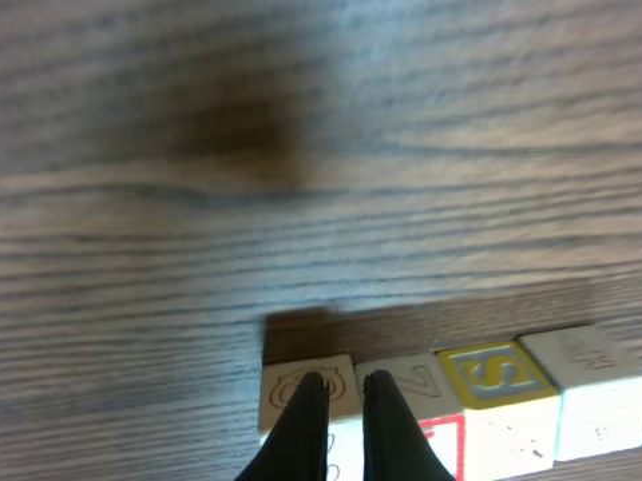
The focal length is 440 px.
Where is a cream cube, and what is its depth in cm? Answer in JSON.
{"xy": [607, 382], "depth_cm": 13.0}
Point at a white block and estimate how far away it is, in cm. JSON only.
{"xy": [413, 369], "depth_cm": 14.6}
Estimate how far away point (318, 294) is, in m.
0.14
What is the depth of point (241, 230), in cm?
12.9
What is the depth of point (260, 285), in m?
0.14
